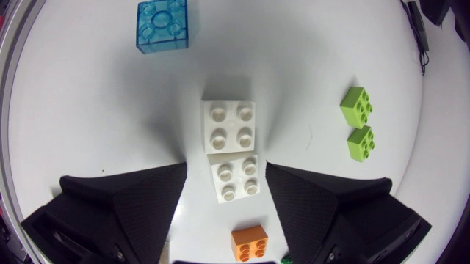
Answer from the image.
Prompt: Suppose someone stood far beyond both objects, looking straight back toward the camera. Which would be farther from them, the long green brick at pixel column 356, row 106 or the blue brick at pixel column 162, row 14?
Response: the blue brick

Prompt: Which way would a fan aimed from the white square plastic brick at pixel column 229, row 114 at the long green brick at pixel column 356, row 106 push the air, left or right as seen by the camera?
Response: right

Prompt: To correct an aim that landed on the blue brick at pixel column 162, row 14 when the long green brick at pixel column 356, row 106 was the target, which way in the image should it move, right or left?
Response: right

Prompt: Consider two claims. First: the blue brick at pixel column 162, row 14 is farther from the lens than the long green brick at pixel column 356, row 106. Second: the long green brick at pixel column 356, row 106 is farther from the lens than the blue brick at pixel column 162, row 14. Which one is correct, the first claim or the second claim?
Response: the second claim

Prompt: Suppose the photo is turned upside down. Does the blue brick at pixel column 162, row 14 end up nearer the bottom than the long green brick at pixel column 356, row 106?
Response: yes

